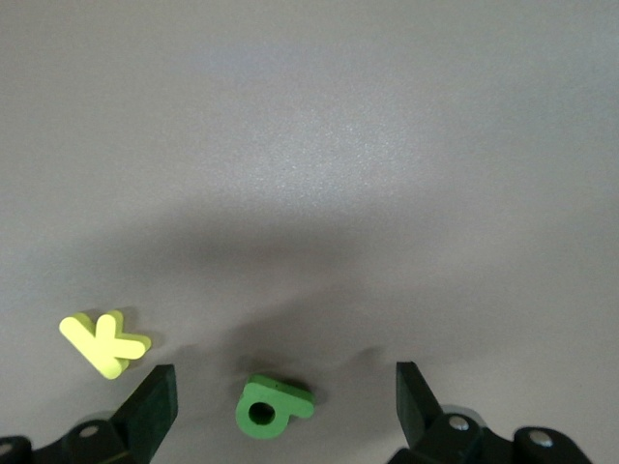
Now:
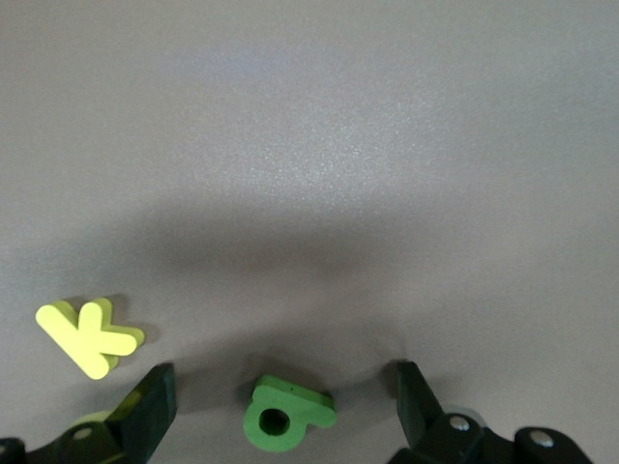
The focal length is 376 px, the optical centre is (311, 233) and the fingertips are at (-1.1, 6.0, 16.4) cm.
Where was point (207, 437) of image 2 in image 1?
[205, 428]
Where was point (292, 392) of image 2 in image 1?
[277, 388]
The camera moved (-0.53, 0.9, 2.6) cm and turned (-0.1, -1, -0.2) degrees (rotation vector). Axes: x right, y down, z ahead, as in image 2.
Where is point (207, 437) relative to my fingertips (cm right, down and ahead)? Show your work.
Match in image 1: (205, 428)
Lens distortion: small
Corrected for the turn = (205, 428) rotated by (0.1, 1, 0.2) degrees = (211, 426)
Parallax in y = 426 - 437 = -11 px
Pixels from centre = 426 - 233 = 193 px
Depth = (focal length × move down - pixels from centre × move ahead) / parallax = (376 × 0.9 - 193 × 2.6) / (-11) = (338.4 - 501.8) / (-11) = -163.4 / (-11) = 14.9 cm
Right of the camera = (x - centre x) × depth / focal length = (207 - 311) × 14.9 / 376 = -4.1 cm
Down from the camera = (y - centre y) × depth / focal length = (437 - 233) × 14.9 / 376 = 8.1 cm
From the fingertips = (right, down, depth) - fingertips = (-4.1, 8.1, 14.9) - (-1.1, 6.0, 16.4) = (-3.0, 2.1, -1.5) cm
Would the fingertips close on that exact spot? no
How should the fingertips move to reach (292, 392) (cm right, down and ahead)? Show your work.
Match in image 1: (277, 388)
Lens distortion: small
Corrected for the turn = (277, 388) rotated by (0.1, 1, 0.2) degrees = (283, 387)
Parallax in x = 283 - 292 = -9 px, too small to triangulate
Depth ≈ 13.9 cm
Right of the camera = (x - centre x) × depth / focal length = (292 - 311) × 13.9 / 376 = -0.7 cm
Down from the camera = (y - centre y) × depth / focal length = (392 - 233) × 13.9 / 376 = 5.9 cm
From the fingertips = (right, down, depth) - fingertips = (-0.7, 5.9, 13.9) - (-1.1, 6.0, 16.4) = (0.4, -0.1, -2.5) cm
Would the fingertips close on that exact spot? yes
